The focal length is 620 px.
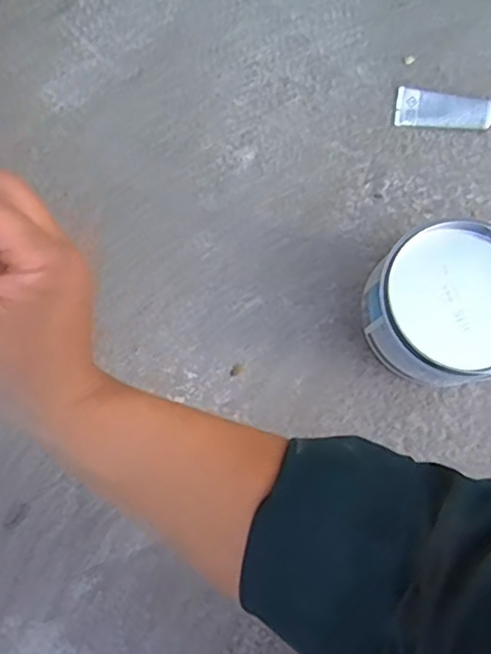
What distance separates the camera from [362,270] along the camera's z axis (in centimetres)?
66.7

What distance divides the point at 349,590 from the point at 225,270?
0.390 metres

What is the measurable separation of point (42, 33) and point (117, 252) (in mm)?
277

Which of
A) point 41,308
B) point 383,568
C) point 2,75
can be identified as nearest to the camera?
point 41,308

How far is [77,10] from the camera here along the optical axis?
699mm

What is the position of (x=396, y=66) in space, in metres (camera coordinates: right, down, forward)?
(0.174, -0.301, 0.709)

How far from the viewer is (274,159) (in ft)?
2.231

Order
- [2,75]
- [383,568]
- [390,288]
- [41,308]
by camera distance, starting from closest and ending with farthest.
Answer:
1. [41,308]
2. [383,568]
3. [390,288]
4. [2,75]

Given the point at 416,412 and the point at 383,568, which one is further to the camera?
the point at 416,412

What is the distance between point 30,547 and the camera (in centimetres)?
59.4

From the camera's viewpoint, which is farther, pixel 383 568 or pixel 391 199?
pixel 391 199

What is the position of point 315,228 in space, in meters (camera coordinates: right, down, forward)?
(0.075, -0.107, 0.668)

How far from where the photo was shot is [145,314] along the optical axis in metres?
0.644

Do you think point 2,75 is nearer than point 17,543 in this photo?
No

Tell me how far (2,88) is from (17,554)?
1.618 feet

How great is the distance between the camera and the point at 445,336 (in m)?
0.598

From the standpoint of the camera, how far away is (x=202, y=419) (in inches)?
13.79

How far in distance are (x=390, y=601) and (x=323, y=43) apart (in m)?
0.608

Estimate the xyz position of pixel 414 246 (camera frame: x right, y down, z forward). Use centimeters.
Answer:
(16.3, -7.9, 60.3)

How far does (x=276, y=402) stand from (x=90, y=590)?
0.251 m

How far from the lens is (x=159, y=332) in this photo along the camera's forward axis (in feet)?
2.103

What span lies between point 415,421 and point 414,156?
11.47 inches

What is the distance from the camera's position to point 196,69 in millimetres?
696
